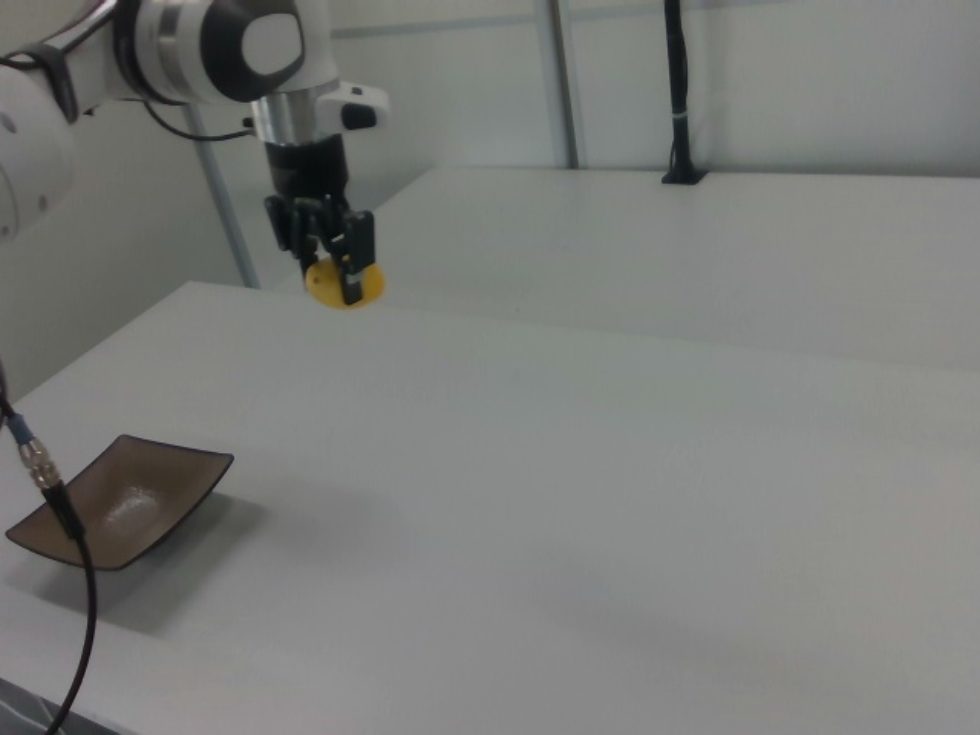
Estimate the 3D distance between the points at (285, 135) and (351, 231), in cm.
10.8
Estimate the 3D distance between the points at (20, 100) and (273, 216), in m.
0.393
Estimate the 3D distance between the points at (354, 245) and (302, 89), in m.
0.154
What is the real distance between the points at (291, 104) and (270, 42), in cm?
8.4
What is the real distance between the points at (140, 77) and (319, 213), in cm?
21.1
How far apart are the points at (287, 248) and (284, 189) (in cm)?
10.1
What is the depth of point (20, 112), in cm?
58.9
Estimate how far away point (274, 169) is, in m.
0.898
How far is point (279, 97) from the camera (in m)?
0.845
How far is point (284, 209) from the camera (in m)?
0.974
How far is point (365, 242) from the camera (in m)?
0.921
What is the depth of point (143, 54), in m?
0.766
